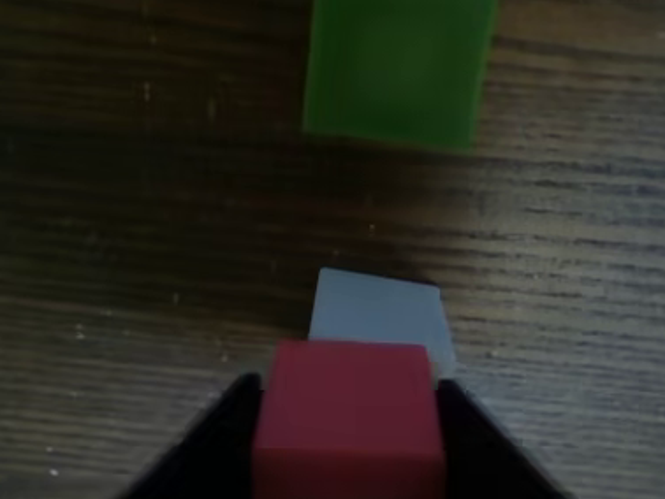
1. What distance lies between the pale grey cube seen at <382, 315> and the tips of the gripper? (in cm) Answer in JSON.
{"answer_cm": 2.2}
2. I want to know how far the red cube seen at <343, 410> is from the camera. (in cm) Answer in JSON.
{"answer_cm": 8.0}
3. What is the vertical displacement of the green cube seen at <400, 50> from the gripper axis in the gripper's frame? (in cm) Answer in JSON. Use signs: + is down.
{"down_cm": -5.8}
4. What side-to-side motion aligns the claw with the red cube seen at <343, 410>? (in cm) Answer in JSON. Positive means right.
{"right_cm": 0.1}
5. In the eye-in-hand camera, how far vertically is the red cube seen at <343, 410> from the gripper's approach line? (in cm) Answer in JSON. Positive means down.
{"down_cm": -1.3}
6. In the approach direction, what's the distance between the fingertips and the green cube seen at <400, 50>? (in cm) Answer in JSON.
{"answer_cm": 1.4}
7. What's the left-right separation from the fingertips to the green cube seen at <400, 50>? (in cm) Answer in JSON. Positive means right.
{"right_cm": 0.7}
